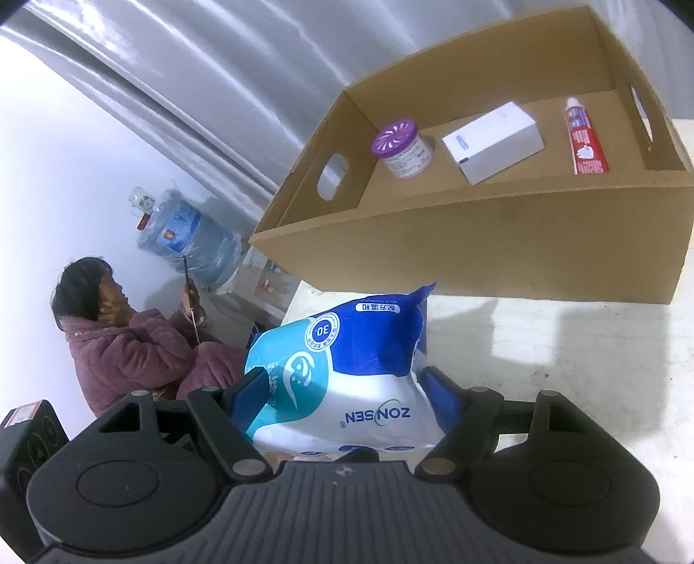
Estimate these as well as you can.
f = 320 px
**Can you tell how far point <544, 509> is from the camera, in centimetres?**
About 4.0 cm

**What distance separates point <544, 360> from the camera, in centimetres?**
About 17.8 cm

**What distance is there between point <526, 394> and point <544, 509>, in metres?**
About 0.157 m

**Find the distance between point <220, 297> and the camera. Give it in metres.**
About 1.021 m

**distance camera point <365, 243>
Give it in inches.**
About 8.5 in

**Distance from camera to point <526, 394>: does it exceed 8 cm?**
Yes

